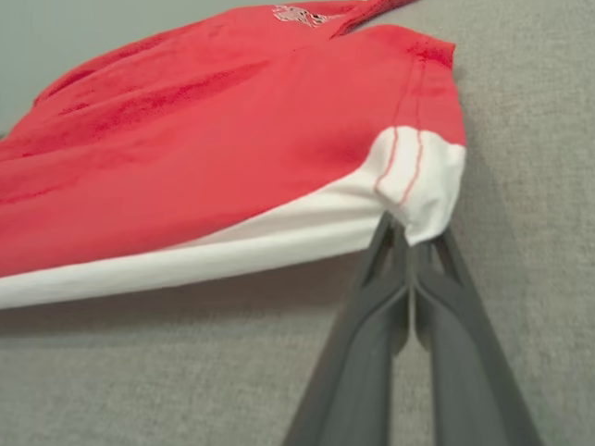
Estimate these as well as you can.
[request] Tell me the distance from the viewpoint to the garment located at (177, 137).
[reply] That's 0.23 meters.
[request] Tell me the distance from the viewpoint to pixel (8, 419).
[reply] That's 0.19 meters.
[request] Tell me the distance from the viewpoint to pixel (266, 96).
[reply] That's 0.21 meters.
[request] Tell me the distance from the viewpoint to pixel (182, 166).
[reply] That's 0.20 meters.
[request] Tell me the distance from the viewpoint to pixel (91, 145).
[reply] That's 0.25 meters.
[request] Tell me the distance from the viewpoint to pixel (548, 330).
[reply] That's 0.11 meters.
